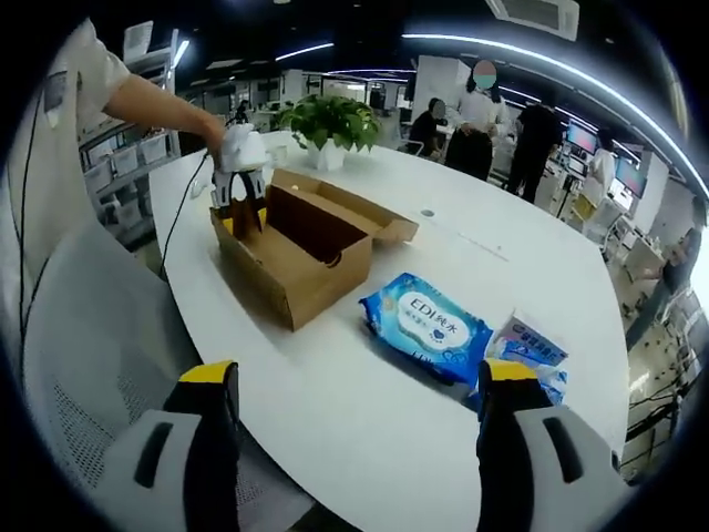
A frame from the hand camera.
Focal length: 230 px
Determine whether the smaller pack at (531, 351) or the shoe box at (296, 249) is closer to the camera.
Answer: The smaller pack
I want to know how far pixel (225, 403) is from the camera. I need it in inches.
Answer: About 2.6 inches
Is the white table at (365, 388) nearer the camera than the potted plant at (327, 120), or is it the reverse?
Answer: The white table
